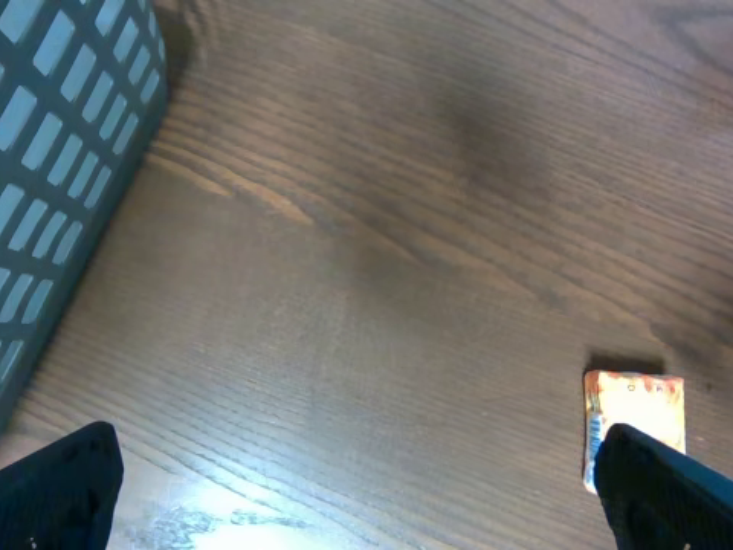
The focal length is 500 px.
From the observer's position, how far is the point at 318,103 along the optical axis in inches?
14.18

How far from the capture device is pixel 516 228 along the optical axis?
0.350m

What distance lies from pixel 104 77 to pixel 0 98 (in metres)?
0.070

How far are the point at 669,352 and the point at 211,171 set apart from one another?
341 millimetres

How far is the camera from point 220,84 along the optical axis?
0.360 metres

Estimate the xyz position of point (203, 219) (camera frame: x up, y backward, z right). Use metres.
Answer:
(0.039, -0.342, -0.113)

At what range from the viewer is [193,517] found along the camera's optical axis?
30.8cm

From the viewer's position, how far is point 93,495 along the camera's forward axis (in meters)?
0.085

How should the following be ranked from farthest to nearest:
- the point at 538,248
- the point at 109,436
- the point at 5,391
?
the point at 538,248
the point at 5,391
the point at 109,436

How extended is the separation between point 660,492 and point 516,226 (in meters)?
0.288

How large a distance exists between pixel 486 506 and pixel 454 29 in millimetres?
340

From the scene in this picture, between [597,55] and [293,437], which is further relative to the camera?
[597,55]

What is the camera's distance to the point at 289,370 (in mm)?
326

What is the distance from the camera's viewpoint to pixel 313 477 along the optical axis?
0.316 metres

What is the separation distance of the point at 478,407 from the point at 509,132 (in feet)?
0.646

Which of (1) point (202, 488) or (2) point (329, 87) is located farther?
(2) point (329, 87)

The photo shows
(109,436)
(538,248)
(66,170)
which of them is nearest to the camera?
(109,436)

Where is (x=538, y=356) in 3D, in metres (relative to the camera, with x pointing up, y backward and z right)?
(-0.055, -0.336, 0.116)

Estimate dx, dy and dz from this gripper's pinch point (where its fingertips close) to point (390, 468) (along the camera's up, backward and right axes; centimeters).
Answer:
(-9.1, -22.4, 1.8)

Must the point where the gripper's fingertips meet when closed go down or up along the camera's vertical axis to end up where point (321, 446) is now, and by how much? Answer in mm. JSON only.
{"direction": "down", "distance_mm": 77}

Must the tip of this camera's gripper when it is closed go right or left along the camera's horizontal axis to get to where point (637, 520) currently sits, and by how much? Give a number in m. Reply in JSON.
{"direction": "right", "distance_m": 0.048}

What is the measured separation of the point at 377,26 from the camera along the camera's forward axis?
374mm

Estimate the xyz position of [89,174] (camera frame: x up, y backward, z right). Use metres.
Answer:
(0.055, -0.271, -0.154)

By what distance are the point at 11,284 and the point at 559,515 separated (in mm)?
345

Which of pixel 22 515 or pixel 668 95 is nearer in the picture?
pixel 22 515

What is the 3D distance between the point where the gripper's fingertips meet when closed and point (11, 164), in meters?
0.202

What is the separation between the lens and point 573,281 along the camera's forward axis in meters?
0.346
